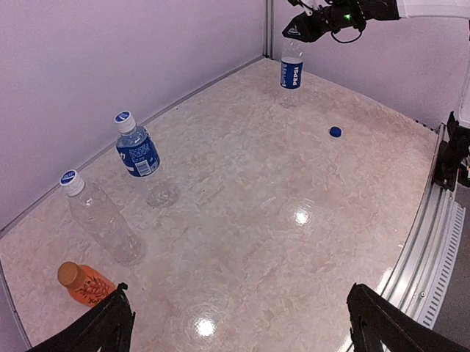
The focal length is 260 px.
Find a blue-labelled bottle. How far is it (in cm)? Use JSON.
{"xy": [136, 148], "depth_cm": 39.4}
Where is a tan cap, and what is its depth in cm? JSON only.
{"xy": [70, 275], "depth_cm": 29.9}
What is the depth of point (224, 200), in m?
0.520
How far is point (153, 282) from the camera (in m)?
0.411
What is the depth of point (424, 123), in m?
0.714
